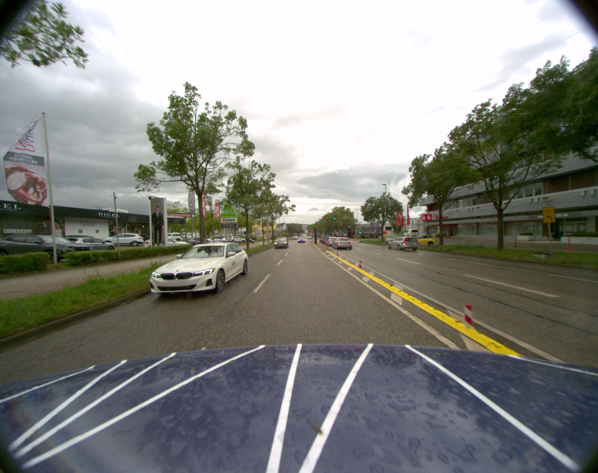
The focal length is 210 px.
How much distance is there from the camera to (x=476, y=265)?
38.4 feet

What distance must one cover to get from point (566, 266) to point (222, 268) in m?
16.4

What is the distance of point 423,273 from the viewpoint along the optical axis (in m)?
9.32

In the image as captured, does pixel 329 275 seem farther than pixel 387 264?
No

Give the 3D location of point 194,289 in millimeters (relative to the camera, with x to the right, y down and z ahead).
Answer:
(-2754, 1333, 5495)

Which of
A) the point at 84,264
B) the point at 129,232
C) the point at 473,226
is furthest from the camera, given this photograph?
the point at 473,226

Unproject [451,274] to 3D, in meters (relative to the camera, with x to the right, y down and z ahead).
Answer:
(6.55, 1.53, 9.10)

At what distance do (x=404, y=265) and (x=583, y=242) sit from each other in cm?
2215

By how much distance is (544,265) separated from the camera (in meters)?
11.5

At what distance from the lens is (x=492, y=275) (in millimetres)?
8899

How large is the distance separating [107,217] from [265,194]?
22408 mm

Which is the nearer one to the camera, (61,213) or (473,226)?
(61,213)

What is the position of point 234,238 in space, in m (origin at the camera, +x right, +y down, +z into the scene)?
(-14.67, -0.11, 47.04)

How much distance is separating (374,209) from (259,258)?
27652 millimetres

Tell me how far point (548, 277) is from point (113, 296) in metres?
15.1

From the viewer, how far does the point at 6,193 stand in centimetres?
858

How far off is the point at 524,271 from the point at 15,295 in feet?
63.2

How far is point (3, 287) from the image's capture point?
704 cm

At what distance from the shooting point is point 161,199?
62.4 feet

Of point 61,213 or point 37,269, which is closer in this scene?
point 37,269

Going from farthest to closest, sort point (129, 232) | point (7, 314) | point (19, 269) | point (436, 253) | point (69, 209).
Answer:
point (129, 232)
point (69, 209)
point (436, 253)
point (19, 269)
point (7, 314)

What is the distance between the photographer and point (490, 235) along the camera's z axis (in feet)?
112

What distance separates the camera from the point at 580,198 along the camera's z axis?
70.5ft
